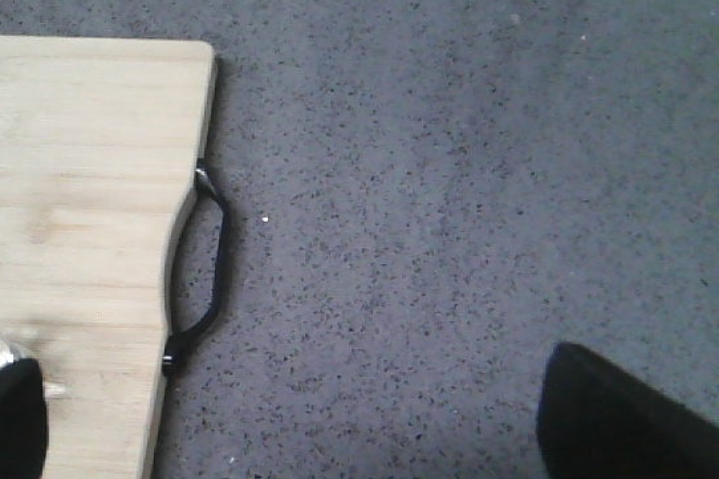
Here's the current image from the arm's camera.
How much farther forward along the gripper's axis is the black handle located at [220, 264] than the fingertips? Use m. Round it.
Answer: 0.18 m
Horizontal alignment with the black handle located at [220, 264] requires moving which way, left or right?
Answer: Left
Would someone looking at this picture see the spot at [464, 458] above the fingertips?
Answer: No
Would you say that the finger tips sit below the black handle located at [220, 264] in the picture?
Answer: Yes
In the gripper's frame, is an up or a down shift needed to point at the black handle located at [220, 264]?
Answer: Down
